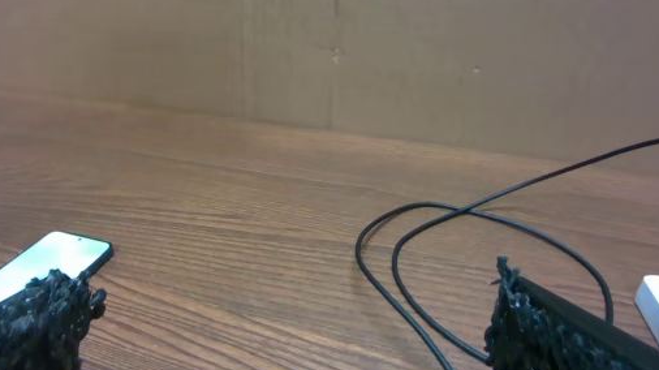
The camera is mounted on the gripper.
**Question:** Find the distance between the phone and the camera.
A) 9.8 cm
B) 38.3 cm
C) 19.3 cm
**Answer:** B

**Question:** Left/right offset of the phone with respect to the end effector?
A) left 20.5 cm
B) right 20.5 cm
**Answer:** A

